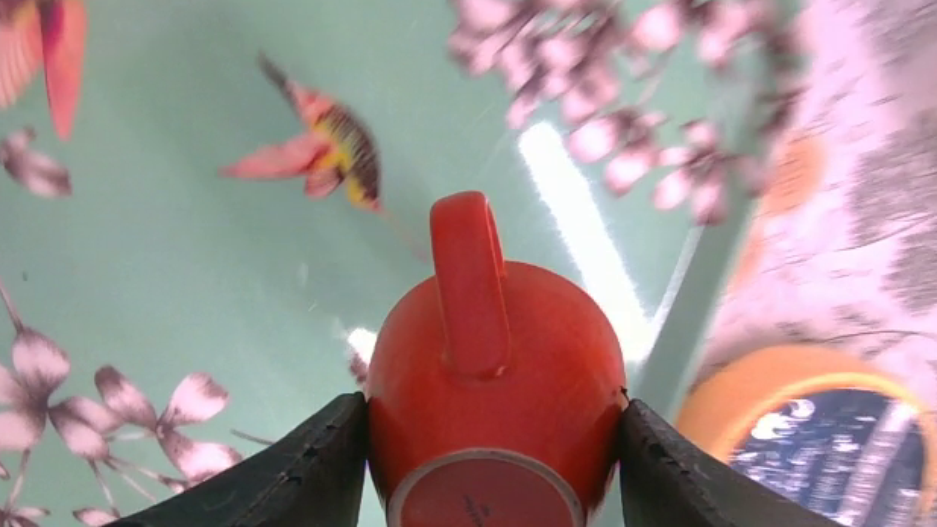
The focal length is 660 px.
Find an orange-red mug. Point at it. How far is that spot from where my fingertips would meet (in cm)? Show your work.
Where the fingertips would meet: pixel (490, 413), depth: about 14.9 cm
Orange-red mug: pixel (498, 400), depth: about 12.2 cm
Ahead = object depth - fingertip depth = 12.2 - 14.9 = -2.7 cm
Right of the fingertips: about 0.2 cm
Down from the fingertips: about -0.6 cm
Distance = sqrt(ahead^2 + right^2 + down^2) = sqrt((-2.7)^2 + 0.2^2 + (-0.6)^2) = 2.8 cm
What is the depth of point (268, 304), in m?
0.230
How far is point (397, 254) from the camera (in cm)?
23.3
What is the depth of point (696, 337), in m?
0.251
